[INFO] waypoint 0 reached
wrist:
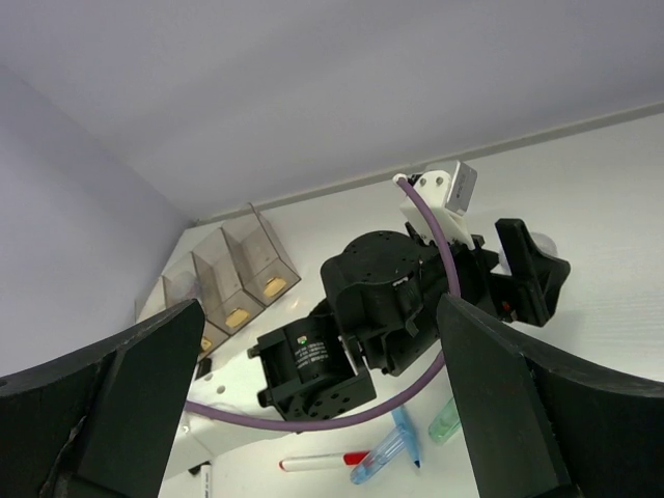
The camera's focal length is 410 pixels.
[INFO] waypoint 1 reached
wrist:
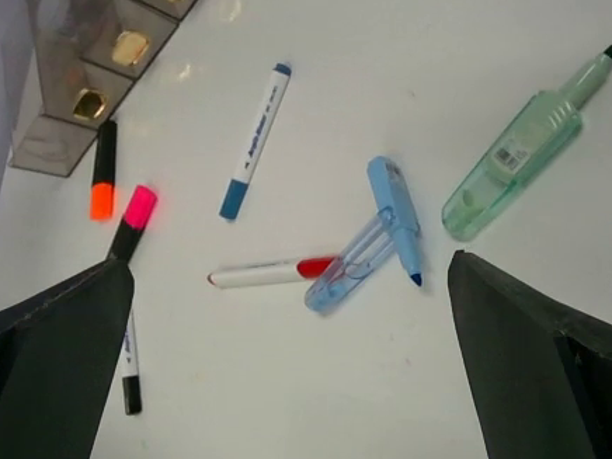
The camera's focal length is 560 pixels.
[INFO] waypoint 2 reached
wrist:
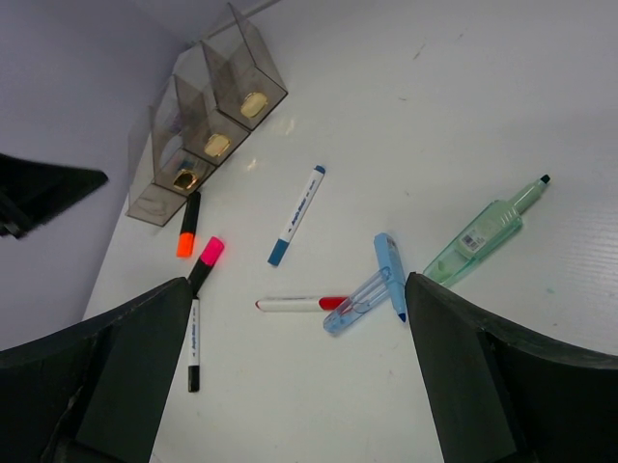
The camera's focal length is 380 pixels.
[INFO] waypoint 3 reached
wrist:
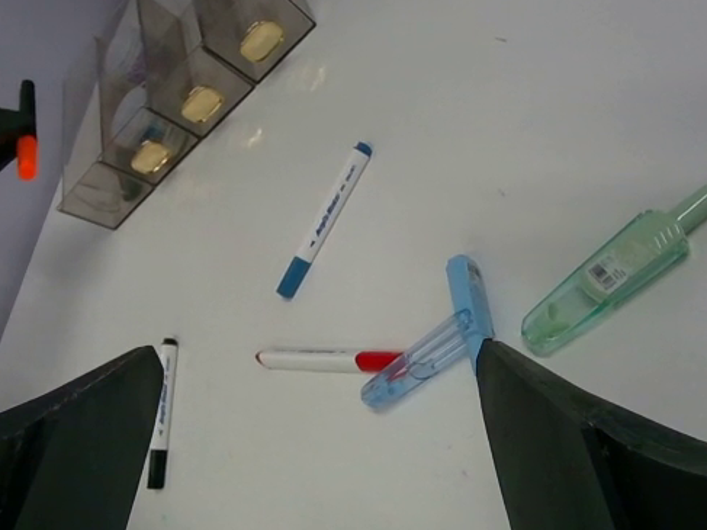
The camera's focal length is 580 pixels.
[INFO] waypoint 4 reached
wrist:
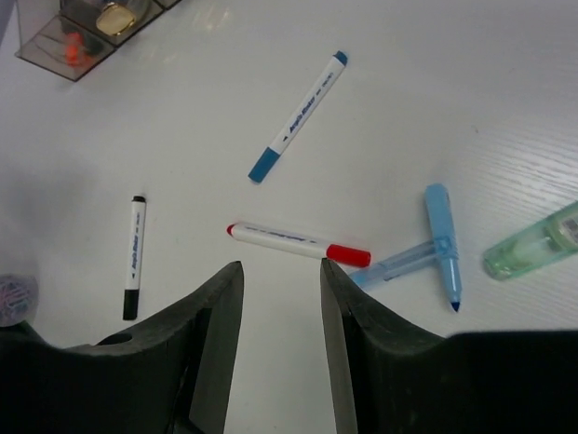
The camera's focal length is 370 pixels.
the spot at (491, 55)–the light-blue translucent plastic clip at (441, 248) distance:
13.3 cm
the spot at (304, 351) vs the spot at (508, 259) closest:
the spot at (508, 259)
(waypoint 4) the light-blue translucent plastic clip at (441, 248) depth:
21.9 cm
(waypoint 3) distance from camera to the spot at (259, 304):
43.1 cm
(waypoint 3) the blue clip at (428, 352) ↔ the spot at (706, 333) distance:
12.8 cm
